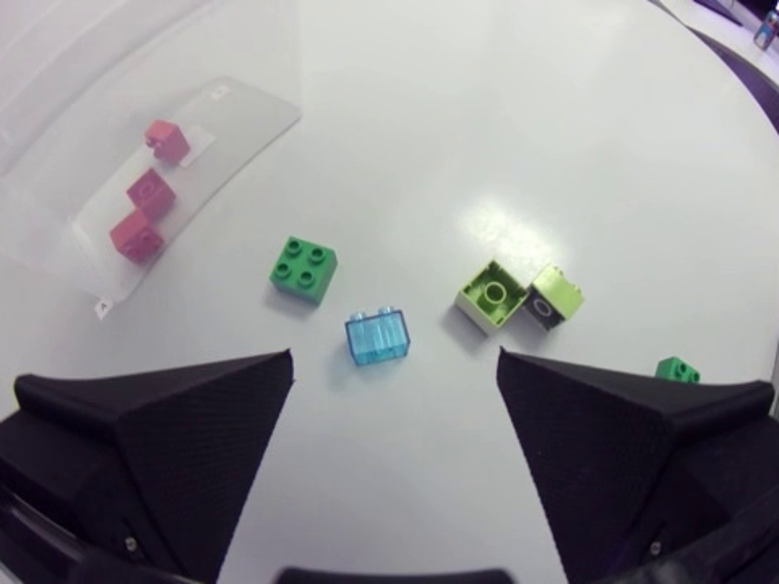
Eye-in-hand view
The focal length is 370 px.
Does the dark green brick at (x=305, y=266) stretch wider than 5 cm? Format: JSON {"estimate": false}
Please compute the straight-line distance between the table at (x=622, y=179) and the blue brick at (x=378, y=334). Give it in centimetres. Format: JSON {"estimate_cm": 25.4}
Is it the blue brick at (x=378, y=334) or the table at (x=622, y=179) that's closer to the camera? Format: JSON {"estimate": "blue brick"}
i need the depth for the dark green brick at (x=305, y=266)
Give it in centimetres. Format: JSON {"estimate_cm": 21.9}
